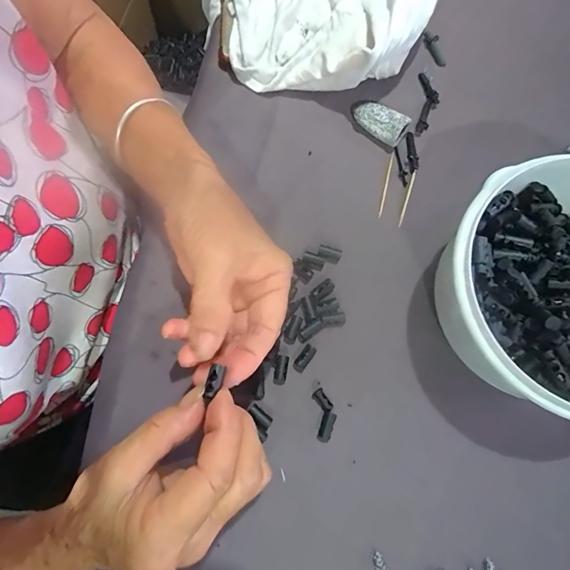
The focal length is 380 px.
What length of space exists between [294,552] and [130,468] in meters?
0.14

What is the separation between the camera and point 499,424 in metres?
0.28

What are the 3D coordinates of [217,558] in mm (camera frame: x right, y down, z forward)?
(-46, 185, 259)

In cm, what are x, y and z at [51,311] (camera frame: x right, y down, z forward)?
(-16.0, 1.8, 26.3)

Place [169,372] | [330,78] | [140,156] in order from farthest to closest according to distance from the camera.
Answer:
[330,78], [169,372], [140,156]

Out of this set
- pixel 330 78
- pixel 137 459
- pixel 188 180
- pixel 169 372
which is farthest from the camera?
pixel 330 78

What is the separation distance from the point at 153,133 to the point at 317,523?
11.47 inches

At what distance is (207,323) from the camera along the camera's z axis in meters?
0.21

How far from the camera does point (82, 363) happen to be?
11.96 inches

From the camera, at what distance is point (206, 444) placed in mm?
188

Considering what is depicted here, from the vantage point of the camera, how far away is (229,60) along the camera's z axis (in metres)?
0.34

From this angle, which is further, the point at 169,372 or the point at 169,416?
the point at 169,372

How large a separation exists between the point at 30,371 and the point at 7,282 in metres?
0.06

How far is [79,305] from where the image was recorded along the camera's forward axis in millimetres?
287

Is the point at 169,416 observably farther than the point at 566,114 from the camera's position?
No

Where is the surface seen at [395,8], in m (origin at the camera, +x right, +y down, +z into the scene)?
(0.085, -0.213, 0.295)

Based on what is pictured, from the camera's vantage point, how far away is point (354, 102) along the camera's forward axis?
34.2cm

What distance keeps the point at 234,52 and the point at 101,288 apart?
232mm

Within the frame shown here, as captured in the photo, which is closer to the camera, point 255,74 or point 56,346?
point 56,346

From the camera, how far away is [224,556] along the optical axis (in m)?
0.26

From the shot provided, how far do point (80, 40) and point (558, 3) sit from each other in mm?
447

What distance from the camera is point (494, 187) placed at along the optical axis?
0.24 m

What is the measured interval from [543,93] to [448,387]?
11.11 inches
